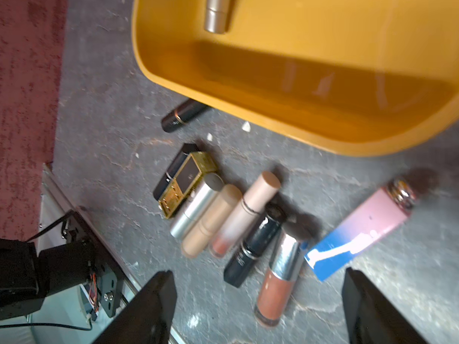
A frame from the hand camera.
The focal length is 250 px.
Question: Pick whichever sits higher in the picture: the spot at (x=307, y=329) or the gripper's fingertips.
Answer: The gripper's fingertips.

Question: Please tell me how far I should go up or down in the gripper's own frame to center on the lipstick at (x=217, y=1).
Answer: 3.6 inches up.

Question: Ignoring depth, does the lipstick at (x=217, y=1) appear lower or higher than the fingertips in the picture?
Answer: Higher.

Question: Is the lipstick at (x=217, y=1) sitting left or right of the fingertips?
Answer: Left.

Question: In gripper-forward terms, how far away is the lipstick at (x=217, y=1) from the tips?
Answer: 7.2 inches.

